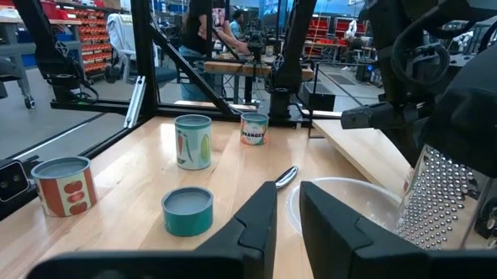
If a line-scan sensor read this frame column by column starting from the left edge, which would it capture first, the veg can @ <193, 124> or the small orange-lettered can @ <60, 175>? the small orange-lettered can
Which direction, left or right from the camera's perspective, does the veg can @ <193, 124> travel if someone pushes it directly away from the small orange-lettered can @ <60, 175>? right
Which of the veg can @ <193, 124> or the small orange-lettered can @ <60, 175> sits with a smaller gap to the image's lower border? the small orange-lettered can
